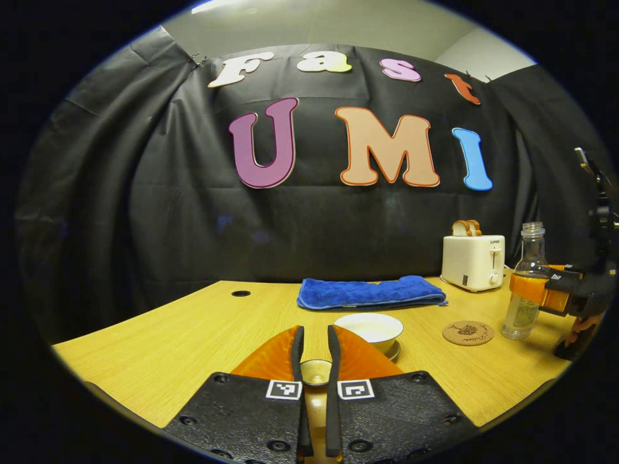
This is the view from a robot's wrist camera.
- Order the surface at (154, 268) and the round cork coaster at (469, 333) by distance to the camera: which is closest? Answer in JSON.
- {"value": "round cork coaster at (469, 333)"}
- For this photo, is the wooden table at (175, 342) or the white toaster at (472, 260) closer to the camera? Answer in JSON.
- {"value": "wooden table"}
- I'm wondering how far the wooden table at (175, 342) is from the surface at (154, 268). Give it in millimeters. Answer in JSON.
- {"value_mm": 426}
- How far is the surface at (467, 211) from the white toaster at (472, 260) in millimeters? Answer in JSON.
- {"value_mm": 290}
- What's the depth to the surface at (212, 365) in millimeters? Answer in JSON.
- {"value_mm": 184}
